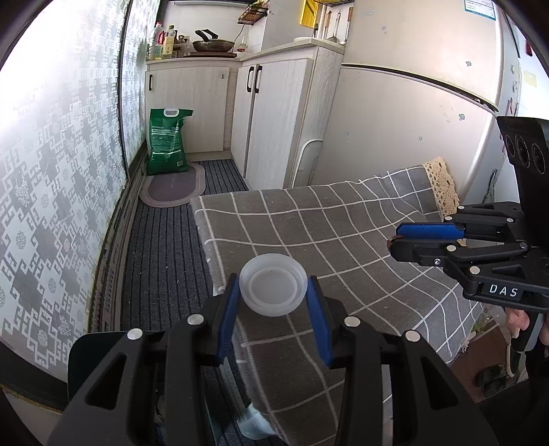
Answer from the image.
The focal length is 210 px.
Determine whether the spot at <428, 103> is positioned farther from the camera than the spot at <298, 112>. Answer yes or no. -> no
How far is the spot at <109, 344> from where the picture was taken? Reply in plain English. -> The z-distance from the camera to the spot at <109, 344> is 22.1 centimeters.
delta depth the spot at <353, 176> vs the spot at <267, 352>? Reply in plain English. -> Along the optical axis, the spot at <353, 176> is offset behind the spot at <267, 352> by 36.2 centimeters.
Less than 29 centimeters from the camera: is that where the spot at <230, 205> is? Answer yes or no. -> yes
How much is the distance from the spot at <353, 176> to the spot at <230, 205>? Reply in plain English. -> The vector from the spot at <353, 176> to the spot at <230, 205> has a length of 35.7 centimeters.
